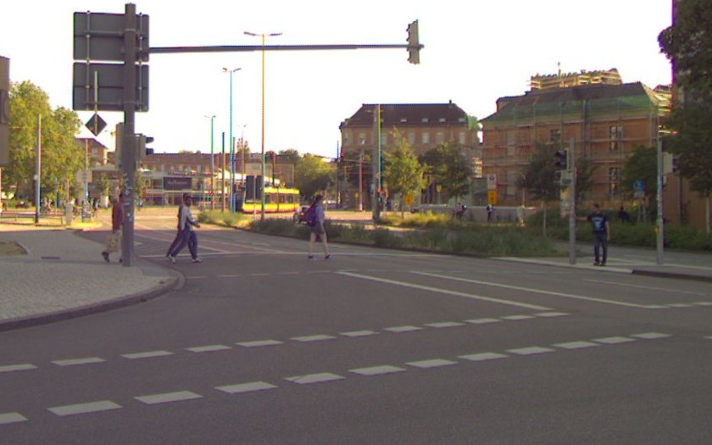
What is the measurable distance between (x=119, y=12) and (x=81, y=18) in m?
0.93

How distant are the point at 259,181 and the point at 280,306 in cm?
4314

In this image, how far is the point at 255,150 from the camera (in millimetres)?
76422

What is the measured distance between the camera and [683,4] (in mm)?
42964

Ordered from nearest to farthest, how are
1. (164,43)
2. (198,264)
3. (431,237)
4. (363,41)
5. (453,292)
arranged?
(453,292) → (198,264) → (164,43) → (363,41) → (431,237)

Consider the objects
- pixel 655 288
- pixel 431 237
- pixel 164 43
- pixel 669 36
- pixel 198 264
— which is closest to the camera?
pixel 655 288

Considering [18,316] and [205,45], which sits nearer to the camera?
[18,316]

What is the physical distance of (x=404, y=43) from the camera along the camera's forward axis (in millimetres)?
23546

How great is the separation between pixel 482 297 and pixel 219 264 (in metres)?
7.17

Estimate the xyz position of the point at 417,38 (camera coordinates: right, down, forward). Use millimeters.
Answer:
(1572, -4821, 23309)

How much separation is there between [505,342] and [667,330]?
235 cm

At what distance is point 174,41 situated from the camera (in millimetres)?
20114

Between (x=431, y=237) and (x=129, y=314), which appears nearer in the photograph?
(x=129, y=314)

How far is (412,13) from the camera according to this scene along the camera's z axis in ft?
76.9

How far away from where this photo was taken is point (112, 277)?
14.2m

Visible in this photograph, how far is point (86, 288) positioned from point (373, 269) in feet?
21.9

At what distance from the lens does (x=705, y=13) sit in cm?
4213

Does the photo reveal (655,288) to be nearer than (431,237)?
Yes

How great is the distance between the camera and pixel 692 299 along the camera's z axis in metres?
14.1

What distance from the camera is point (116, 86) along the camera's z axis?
19.9 metres

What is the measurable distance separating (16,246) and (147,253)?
379 cm

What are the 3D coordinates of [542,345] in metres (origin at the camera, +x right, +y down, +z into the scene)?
(1.79, 1.18, 9.01)

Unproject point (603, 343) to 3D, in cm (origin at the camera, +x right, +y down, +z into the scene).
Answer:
(242, 117, 923)
